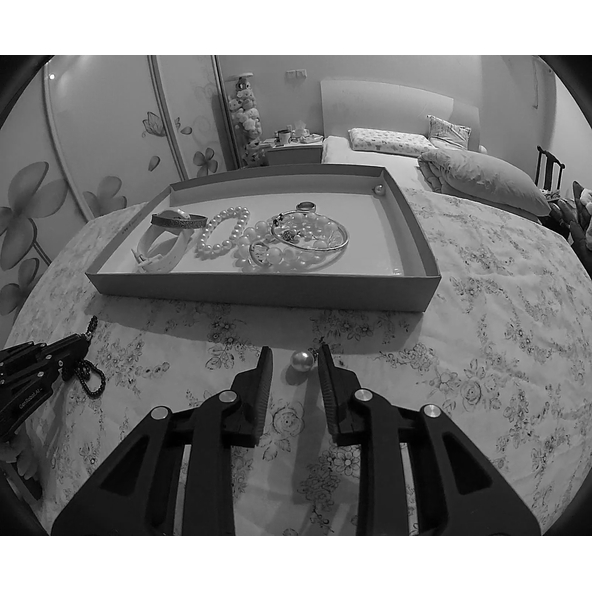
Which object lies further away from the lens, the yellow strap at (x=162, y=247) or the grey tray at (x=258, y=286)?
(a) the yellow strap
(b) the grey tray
(a) the yellow strap

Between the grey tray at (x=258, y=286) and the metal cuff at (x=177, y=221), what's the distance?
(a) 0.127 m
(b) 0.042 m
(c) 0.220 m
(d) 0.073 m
(a) 0.127 m

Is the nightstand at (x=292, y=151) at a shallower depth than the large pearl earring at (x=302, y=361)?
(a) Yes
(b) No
(b) No

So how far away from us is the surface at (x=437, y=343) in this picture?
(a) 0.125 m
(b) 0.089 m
(a) 0.125 m

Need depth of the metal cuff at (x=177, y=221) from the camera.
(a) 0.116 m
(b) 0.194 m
(b) 0.194 m

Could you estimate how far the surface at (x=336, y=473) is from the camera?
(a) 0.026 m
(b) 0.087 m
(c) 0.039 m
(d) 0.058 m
(b) 0.087 m

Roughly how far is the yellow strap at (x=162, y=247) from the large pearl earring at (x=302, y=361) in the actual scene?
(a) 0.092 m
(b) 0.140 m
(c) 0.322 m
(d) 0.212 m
(d) 0.212 m

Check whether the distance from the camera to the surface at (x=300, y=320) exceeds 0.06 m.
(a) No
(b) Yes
(b) Yes

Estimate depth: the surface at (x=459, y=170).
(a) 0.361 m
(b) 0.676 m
(b) 0.676 m

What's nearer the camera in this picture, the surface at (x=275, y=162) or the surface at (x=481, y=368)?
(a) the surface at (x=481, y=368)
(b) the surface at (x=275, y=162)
(a) the surface at (x=481, y=368)

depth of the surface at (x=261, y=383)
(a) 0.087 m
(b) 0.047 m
(a) 0.087 m

